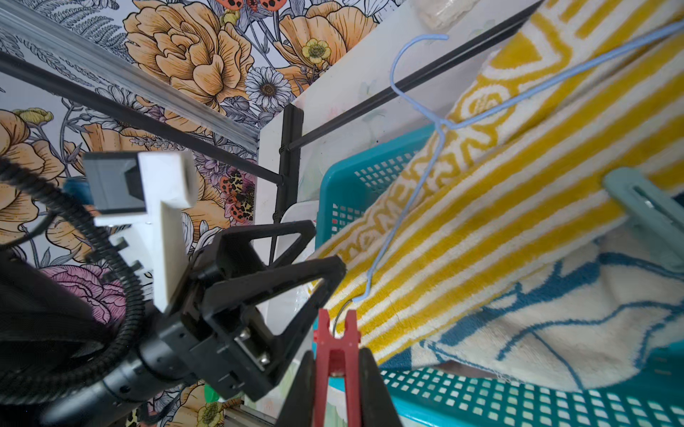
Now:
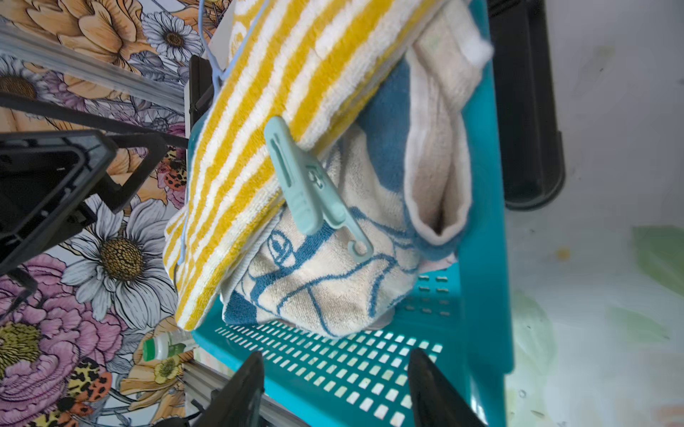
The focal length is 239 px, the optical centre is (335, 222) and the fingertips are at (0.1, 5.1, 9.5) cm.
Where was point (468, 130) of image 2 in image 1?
out of view
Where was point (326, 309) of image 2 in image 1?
[568, 356]
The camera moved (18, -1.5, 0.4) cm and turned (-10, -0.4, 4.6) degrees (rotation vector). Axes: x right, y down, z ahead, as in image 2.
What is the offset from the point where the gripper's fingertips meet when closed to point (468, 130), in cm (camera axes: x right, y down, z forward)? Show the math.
In image 1: out of view, so can't triangulate
Depth ≈ 9.2 cm
Right of the camera ≈ 5.1 cm
Down from the camera ≈ -3.3 cm
From the fingertips = (right, down, depth) - fingertips = (5.1, -3.3, 9.2) - (0.1, 5.1, 9.5) = (5.0, -8.4, -0.3) cm
If I closed now, would that point be between the fingertips? no
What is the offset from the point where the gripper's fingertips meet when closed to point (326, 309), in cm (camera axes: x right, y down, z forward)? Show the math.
In image 1: (568, 356)
Lens distortion: small
With the camera's turn undone = (568, 356) rotated by (10, 0.4, -4.6) degrees = (562, 289)
Disparity in x = 562 - 326 = 236 px
Pixels from centre = 562 - 335 = 227 px
Depth = (focal length × move right - pixels from centre × move ahead) / disparity = (239 × 18 - 227 × 0.4) / 236 = (4302 - 90.8) / 236 = 4211.2 / 236 = 17.8 cm
Right of the camera ≈ -0.7 cm
Down from the camera ≈ 6.0 cm
From the fingertips = (right, down, depth) - fingertips = (-0.7, 6.0, 17.8) - (0.1, 5.1, 9.5) = (-0.8, 0.9, 8.3) cm
If I closed now, would that point be between the fingertips? no
